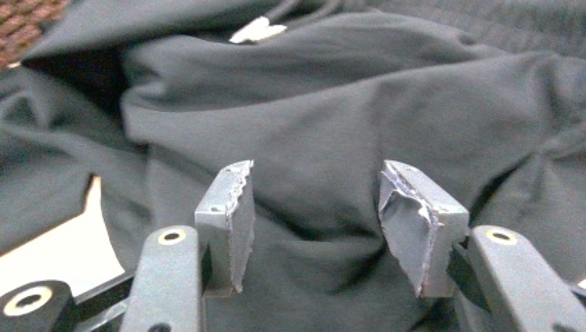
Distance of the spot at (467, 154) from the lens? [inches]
6.6in
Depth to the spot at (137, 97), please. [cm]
21.5cm
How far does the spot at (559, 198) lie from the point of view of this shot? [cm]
14.6cm
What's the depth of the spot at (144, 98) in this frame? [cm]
21.3cm
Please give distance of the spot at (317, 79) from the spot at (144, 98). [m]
0.123m
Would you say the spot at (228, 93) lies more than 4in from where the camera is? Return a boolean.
True
